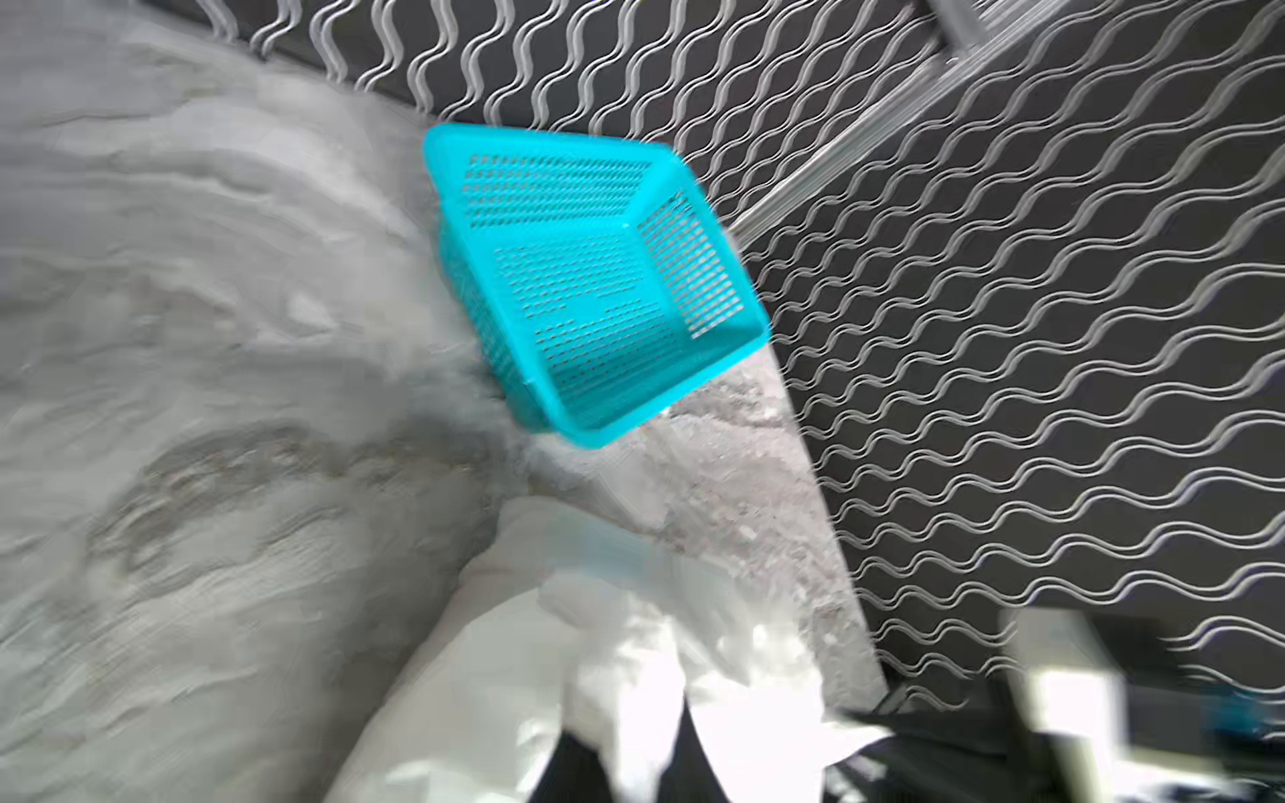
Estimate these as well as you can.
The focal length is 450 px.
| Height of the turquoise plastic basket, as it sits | 0.103 metres |
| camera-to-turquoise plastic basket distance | 0.549 metres |
